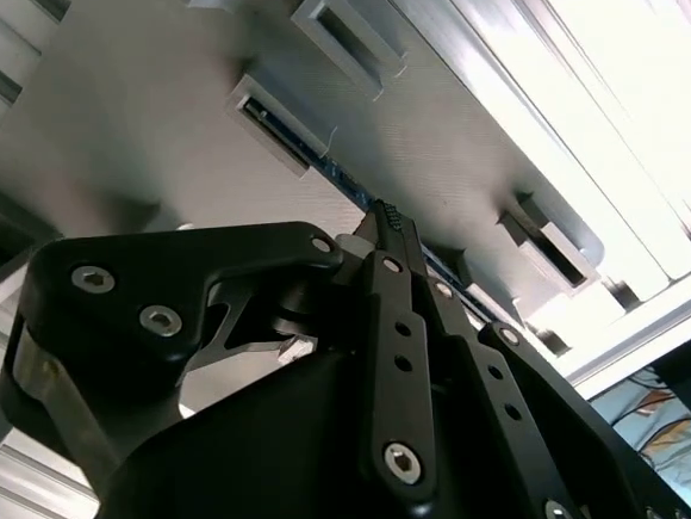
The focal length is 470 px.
From the look of it, point column 114, row 172 is 190 mm from the camera.
In camera coordinates, point column 528, row 86 has a depth of 174 mm.
With point column 86, row 294 set to zero depth, point column 608, row 406 sits at 1132 mm.
The camera sees point column 406, row 158 at a depth of 184 mm.
From where the picture was taken, point column 581, row 209 is about 195 mm away.
